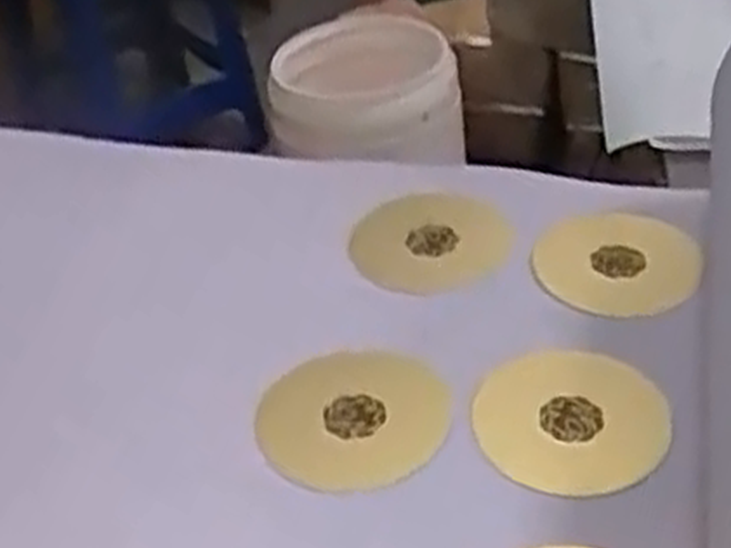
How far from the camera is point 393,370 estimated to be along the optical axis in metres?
0.388

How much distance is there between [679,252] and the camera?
44.0 centimetres

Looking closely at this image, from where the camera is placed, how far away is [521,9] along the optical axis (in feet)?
2.226

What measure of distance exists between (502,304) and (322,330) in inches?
2.48

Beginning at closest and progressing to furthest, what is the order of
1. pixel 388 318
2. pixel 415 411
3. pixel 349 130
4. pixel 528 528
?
pixel 528 528 < pixel 415 411 < pixel 388 318 < pixel 349 130

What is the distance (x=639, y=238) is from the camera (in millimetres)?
445

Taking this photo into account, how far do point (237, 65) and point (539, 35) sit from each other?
1618mm

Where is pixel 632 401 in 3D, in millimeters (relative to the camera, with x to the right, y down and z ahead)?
(82, 39, 369)

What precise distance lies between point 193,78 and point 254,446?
2.075 m

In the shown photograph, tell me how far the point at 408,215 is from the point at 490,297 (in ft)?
0.185

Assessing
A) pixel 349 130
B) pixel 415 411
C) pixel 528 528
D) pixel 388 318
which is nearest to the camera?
pixel 528 528

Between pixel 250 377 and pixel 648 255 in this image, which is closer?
pixel 250 377

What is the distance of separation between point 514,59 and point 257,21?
1.850m

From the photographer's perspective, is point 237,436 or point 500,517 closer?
point 500,517

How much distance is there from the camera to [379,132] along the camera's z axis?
59.8 cm

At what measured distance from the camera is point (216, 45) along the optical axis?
2204 millimetres

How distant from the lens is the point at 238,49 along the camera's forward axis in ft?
7.239

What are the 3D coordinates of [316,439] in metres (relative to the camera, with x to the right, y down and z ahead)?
(-0.015, 0.051, 0.372)

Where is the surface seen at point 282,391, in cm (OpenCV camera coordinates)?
(-2.6, 3.7, 38.8)

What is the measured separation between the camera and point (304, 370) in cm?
39.3

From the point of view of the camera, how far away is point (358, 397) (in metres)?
0.382

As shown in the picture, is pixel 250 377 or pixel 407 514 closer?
pixel 407 514

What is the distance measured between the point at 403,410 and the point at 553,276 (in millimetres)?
84
